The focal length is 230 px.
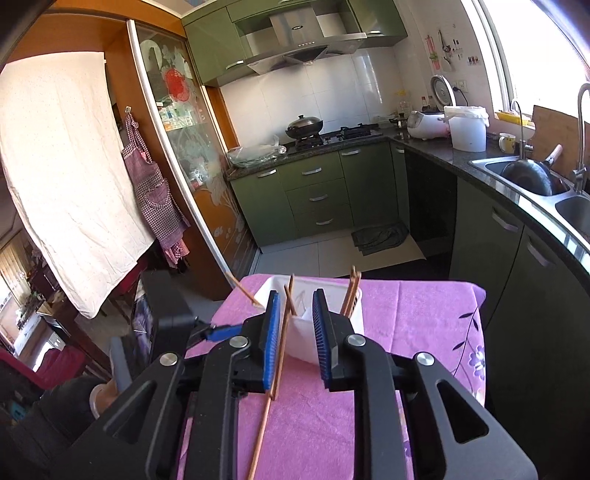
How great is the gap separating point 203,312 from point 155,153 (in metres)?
1.218

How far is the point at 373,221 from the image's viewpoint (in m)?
1.858

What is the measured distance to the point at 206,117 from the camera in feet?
5.056

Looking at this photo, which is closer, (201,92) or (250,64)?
(250,64)

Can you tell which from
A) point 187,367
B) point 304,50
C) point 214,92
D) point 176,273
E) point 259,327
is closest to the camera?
point 187,367

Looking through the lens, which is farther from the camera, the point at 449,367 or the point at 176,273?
the point at 176,273

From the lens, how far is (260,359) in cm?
7.2

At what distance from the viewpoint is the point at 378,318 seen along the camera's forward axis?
1.301 ft

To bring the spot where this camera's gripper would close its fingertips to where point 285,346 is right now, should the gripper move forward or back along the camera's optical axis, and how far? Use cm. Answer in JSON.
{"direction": "forward", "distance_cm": 22.7}

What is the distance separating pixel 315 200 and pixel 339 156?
407mm

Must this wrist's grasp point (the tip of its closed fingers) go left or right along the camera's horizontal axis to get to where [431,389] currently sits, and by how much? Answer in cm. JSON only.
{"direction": "right", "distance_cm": 4.2}

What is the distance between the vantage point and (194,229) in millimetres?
1328

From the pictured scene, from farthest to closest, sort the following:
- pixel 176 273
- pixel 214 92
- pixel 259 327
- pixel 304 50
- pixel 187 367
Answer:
pixel 176 273, pixel 214 92, pixel 304 50, pixel 259 327, pixel 187 367

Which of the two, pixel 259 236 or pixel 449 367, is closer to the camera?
pixel 449 367

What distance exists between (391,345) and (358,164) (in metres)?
1.495

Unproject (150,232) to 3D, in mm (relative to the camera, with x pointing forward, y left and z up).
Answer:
(1244, 905, 75)

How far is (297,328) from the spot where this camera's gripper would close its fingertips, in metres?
0.171

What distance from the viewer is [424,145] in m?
1.011

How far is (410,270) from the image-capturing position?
1.363m

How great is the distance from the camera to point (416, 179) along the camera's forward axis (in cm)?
117.0

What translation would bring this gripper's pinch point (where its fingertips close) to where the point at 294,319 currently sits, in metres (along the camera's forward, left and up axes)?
(0.138, -0.001, -0.056)

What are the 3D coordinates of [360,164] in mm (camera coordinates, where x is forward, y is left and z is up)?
(1581, -506, 591)

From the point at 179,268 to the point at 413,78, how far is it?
300.2 cm

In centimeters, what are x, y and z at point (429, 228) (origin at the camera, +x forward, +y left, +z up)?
(116.6, -80.6, 8.9)

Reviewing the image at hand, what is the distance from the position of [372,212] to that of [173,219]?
4.929ft

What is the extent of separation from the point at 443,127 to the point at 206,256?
169.9 cm

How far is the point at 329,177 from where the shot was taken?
166.1 cm
